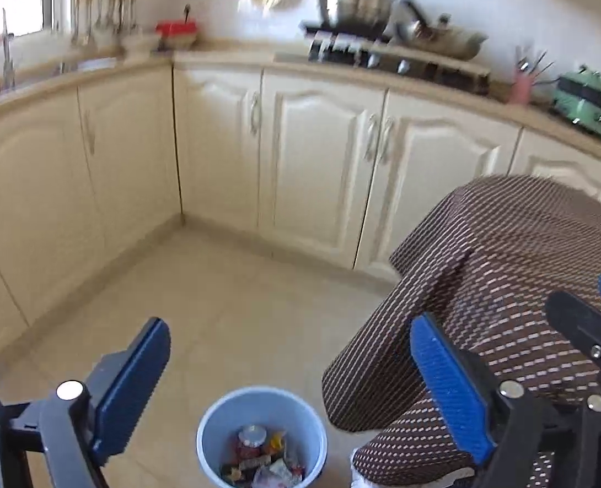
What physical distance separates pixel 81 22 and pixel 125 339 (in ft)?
4.705

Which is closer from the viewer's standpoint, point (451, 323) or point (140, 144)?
point (451, 323)

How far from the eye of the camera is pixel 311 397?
0.919 metres

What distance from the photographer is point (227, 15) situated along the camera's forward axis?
1478mm

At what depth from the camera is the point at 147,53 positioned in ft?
4.341

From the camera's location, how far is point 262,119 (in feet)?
3.616

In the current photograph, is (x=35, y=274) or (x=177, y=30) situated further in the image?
(x=177, y=30)

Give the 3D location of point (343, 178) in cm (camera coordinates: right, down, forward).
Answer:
(14.3, -21.4, 109.5)

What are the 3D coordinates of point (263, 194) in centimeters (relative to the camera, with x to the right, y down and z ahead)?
(-14.0, -18.6, 126.9)

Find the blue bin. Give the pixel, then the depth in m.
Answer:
(262, 445), 0.708 m

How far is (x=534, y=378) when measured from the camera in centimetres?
23.3

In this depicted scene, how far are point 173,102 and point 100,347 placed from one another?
0.965m

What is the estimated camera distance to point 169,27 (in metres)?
1.415

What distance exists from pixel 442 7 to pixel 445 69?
37.6 centimetres

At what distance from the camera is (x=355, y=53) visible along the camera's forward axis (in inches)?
42.20

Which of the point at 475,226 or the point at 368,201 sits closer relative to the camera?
the point at 475,226

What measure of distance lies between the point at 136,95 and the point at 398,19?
103.8 centimetres

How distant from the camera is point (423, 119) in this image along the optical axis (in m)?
0.882
